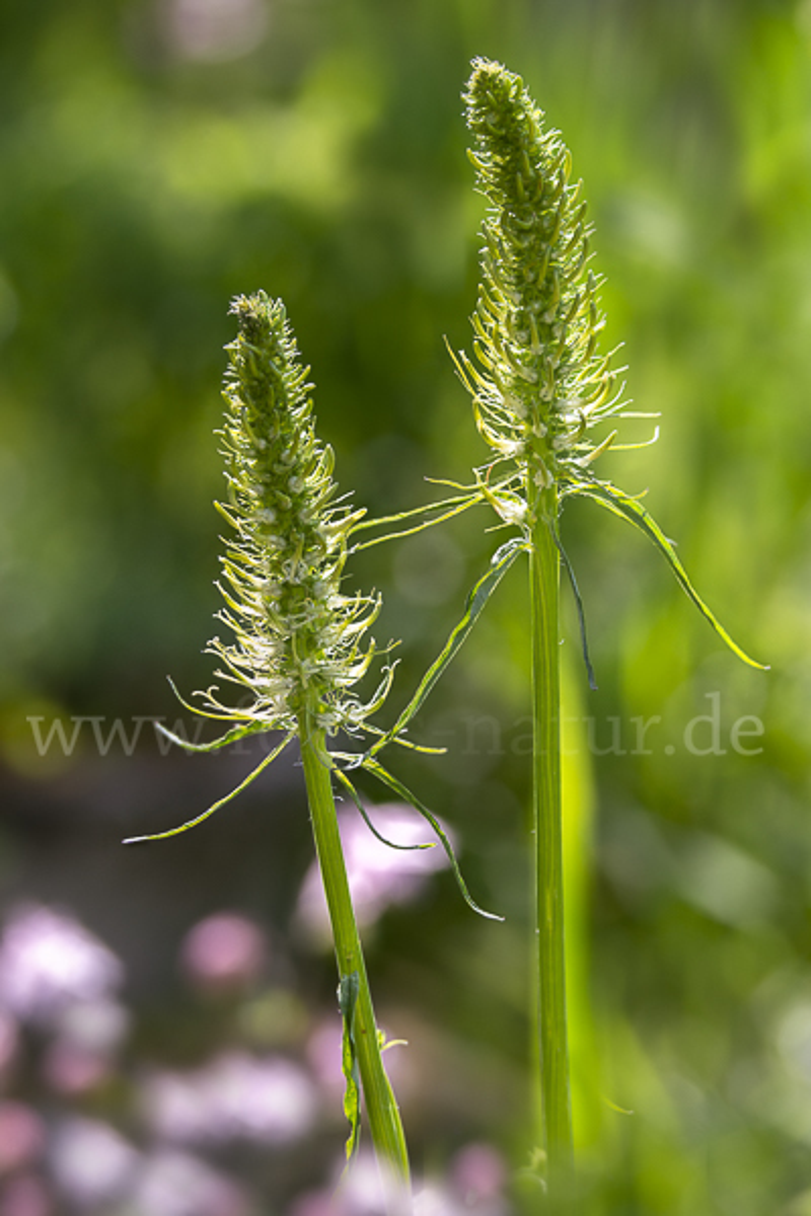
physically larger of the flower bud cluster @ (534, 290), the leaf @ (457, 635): flower bud cluster
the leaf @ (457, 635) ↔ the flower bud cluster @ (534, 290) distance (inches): 2
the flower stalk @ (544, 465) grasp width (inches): 1
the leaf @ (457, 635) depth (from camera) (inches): 9
